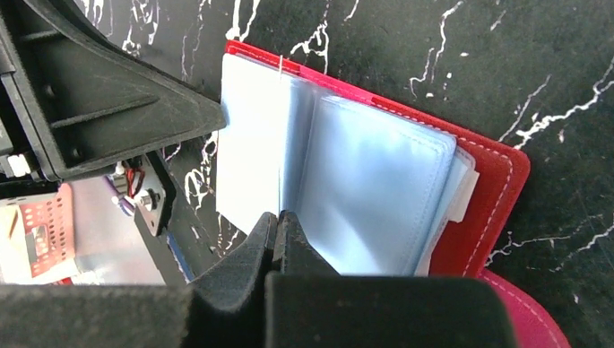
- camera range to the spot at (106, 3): 34.2 centimeters
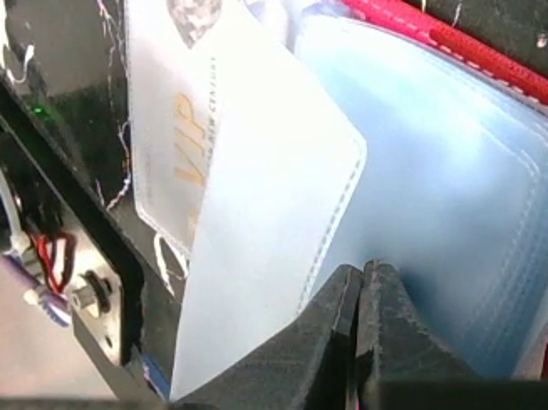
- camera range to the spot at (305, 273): 15.9 centimeters
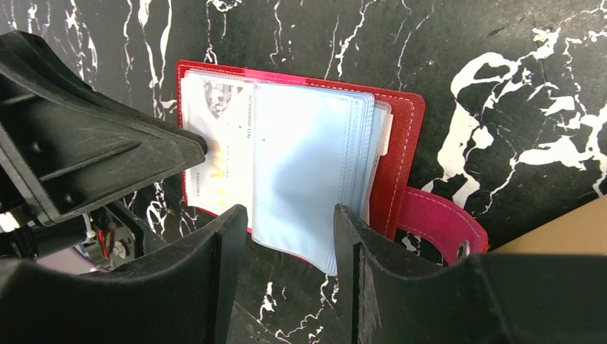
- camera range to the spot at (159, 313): 5.9 centimeters
